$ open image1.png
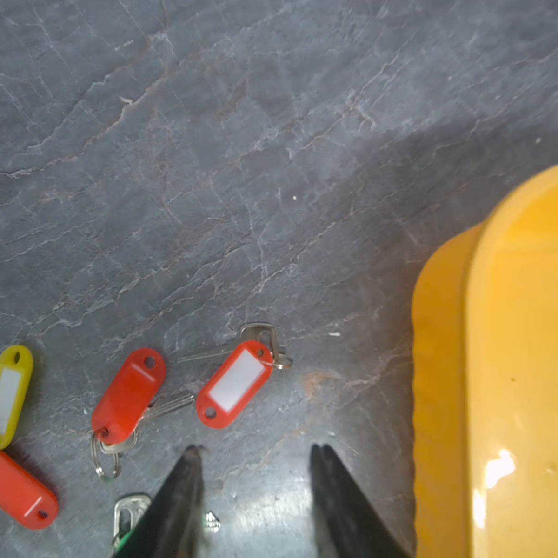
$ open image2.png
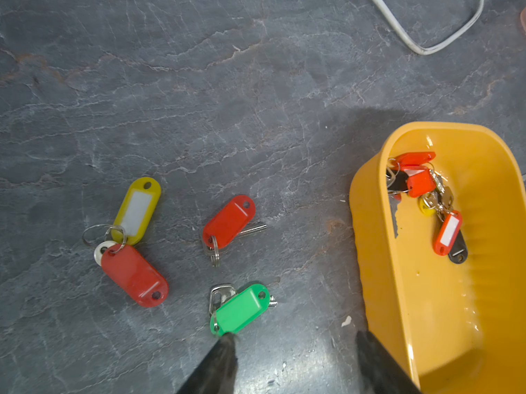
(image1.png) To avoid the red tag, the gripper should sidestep right.
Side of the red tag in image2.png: right.
